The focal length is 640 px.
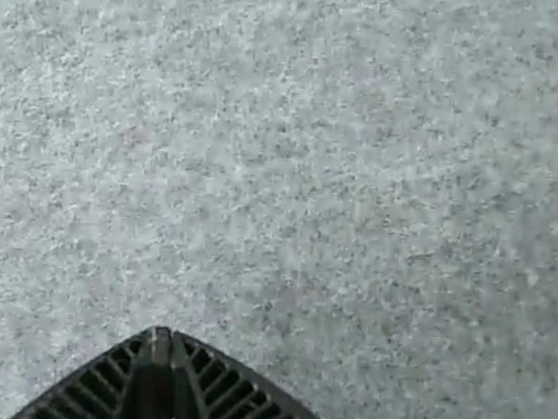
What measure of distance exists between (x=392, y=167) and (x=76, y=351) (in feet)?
0.297

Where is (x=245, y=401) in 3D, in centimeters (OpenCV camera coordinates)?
(-0.5, 3.0, 10.1)

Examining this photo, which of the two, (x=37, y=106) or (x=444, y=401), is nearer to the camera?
(x=444, y=401)

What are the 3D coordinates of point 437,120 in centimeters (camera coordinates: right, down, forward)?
(3.7, -2.1, 15.8)

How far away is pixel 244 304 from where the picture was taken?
15.4 cm

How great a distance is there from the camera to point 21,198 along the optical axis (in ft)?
0.569

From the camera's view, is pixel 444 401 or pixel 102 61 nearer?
pixel 444 401

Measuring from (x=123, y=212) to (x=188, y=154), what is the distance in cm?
2.3

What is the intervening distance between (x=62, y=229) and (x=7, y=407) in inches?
1.89

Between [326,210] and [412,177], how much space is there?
0.021 meters

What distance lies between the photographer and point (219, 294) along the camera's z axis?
6.12 inches

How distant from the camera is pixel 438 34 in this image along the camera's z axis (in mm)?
163

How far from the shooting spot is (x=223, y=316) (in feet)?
0.505

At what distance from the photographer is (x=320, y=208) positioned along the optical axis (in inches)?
6.18

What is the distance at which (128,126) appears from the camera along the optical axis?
0.173 meters

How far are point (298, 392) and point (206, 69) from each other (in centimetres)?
8.7

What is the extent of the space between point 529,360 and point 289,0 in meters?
0.105

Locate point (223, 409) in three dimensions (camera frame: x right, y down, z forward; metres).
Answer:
(-0.009, 0.032, 0.102)

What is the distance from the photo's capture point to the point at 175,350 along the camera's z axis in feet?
0.391

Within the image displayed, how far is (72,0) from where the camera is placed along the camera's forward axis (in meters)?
0.189
